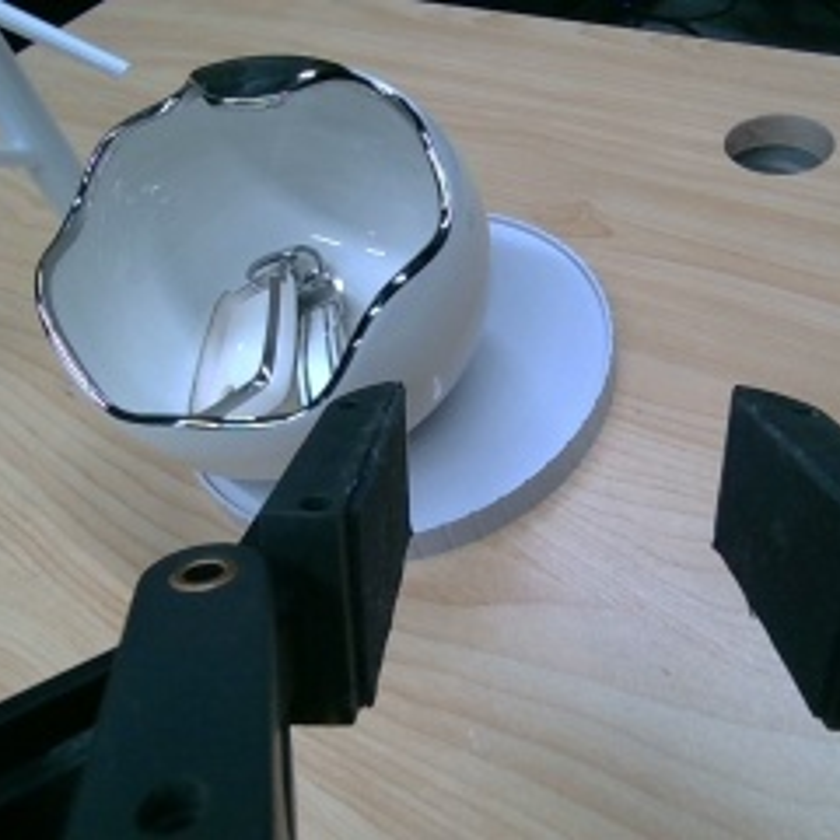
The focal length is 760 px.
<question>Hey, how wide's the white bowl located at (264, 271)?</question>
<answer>139 mm</answer>
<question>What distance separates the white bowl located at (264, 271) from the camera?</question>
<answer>287 mm</answer>
